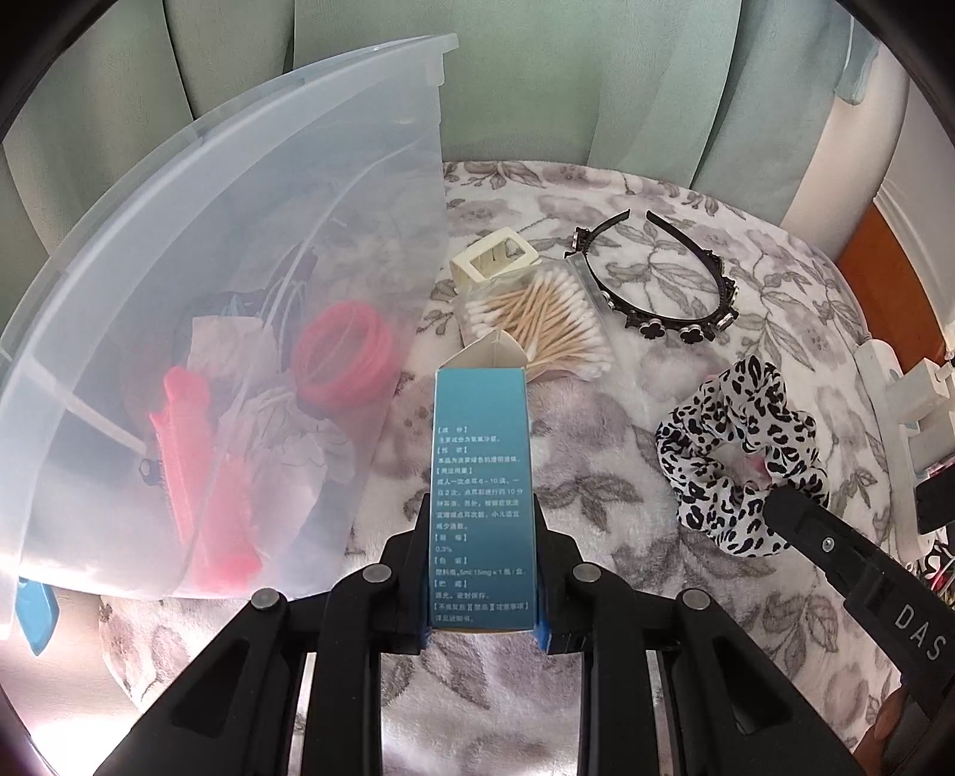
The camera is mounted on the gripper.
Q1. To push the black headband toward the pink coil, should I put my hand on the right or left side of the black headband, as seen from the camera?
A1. right

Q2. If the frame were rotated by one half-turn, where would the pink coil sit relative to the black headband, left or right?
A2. right

